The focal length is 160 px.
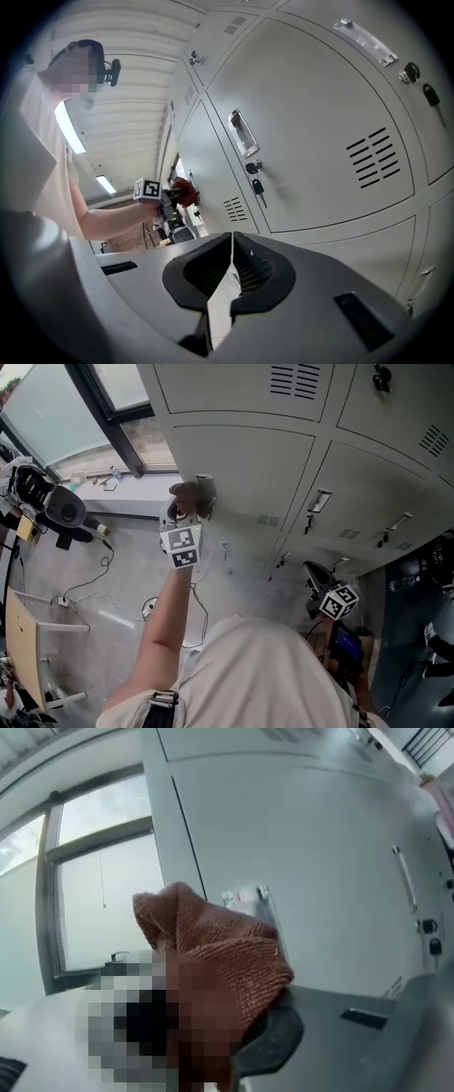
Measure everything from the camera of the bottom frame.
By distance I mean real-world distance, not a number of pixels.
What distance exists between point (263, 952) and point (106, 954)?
3.691 ft

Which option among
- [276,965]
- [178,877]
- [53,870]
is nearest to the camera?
[276,965]

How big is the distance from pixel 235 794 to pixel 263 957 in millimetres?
171

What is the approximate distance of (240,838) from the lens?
0.153 metres

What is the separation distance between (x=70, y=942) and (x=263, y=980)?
1309mm

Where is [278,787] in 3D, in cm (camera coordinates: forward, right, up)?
(17.1, 7.2, 14.8)

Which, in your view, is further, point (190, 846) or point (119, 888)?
point (119, 888)

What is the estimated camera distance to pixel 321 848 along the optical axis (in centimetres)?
17.3

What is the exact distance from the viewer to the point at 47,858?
0.667 metres

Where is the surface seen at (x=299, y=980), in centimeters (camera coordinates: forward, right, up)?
(15.3, 7.2, -6.8)

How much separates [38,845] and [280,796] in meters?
1.563

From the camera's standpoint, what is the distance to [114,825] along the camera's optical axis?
2.710 feet

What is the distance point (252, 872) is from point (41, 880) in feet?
4.676

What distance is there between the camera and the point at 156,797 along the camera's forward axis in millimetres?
138

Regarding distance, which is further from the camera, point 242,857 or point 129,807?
point 129,807

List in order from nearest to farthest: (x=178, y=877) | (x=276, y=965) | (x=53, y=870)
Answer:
(x=276, y=965) → (x=178, y=877) → (x=53, y=870)

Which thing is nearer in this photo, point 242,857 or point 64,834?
point 242,857

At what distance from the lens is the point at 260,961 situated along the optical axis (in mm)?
76

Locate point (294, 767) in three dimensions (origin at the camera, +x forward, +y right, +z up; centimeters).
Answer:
(18.3, 11.1, 19.9)

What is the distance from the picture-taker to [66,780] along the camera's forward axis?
0.620 m

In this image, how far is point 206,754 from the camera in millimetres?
157

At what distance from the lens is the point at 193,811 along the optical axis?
0.478ft

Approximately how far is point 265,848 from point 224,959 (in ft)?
0.411
